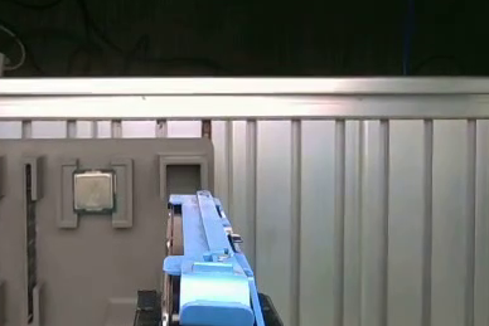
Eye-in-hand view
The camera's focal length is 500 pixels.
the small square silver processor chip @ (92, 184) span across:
3.4 centimeters
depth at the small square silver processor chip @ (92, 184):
42.3 centimeters
